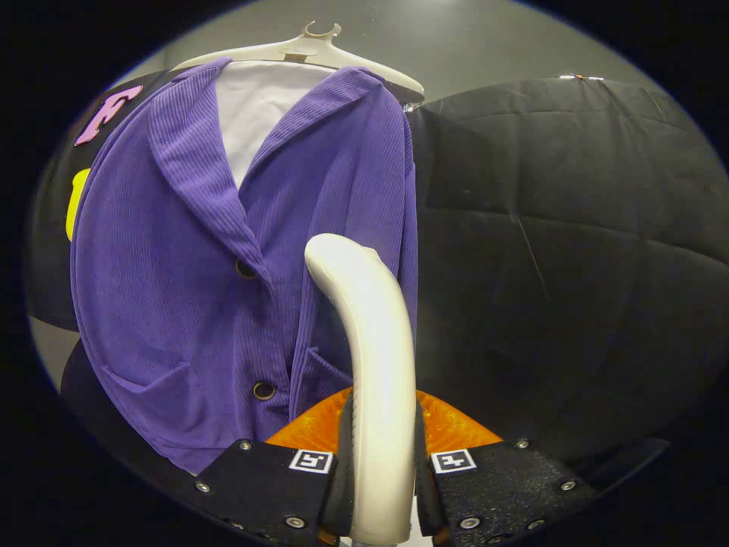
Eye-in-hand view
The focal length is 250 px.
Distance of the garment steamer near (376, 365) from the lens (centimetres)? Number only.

11.0

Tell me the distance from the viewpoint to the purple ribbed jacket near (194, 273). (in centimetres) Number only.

15.4

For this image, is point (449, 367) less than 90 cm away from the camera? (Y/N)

Y.

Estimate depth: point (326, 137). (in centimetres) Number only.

18.7

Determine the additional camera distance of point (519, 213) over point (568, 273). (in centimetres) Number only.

11.0

